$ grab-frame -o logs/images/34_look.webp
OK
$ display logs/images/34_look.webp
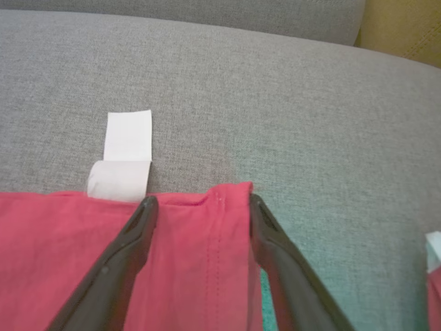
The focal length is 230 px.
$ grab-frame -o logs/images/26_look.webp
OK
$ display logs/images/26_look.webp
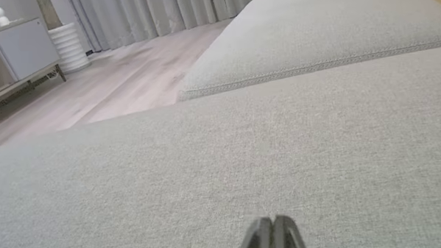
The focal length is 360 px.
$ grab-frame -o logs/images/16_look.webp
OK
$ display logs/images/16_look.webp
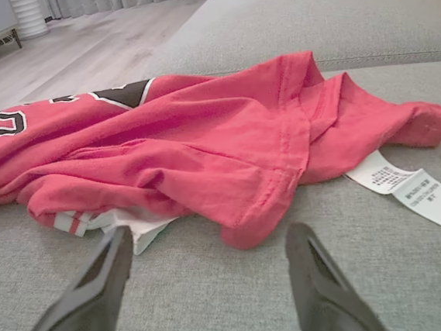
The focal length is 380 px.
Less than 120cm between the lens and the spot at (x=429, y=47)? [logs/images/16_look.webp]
yes
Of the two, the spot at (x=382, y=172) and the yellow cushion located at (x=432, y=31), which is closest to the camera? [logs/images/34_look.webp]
spot at (x=382, y=172)
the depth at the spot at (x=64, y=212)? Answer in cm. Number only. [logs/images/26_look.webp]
29.2
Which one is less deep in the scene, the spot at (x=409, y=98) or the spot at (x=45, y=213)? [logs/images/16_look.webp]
spot at (x=45, y=213)
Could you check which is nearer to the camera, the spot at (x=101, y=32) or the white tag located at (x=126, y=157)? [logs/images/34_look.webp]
white tag located at (x=126, y=157)
